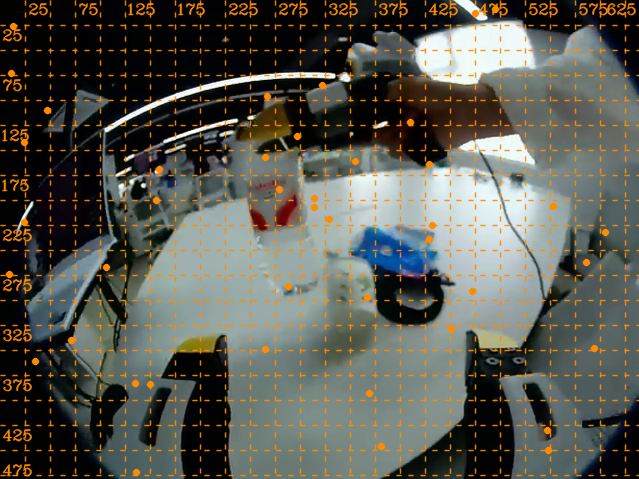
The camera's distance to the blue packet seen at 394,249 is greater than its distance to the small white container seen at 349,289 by 10.9 cm.
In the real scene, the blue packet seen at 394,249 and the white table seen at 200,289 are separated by 37.4 cm, point to point.
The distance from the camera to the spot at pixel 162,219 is 206.2 cm.
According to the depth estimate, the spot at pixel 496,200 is 73.6 cm from the camera.
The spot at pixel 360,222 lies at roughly 58.1 cm from the camera.
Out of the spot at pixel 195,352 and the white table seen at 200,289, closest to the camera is the spot at pixel 195,352.
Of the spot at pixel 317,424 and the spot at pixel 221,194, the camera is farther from the spot at pixel 221,194.
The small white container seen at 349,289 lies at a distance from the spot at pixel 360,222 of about 36.4 cm.
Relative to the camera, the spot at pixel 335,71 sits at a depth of 359.5 cm.
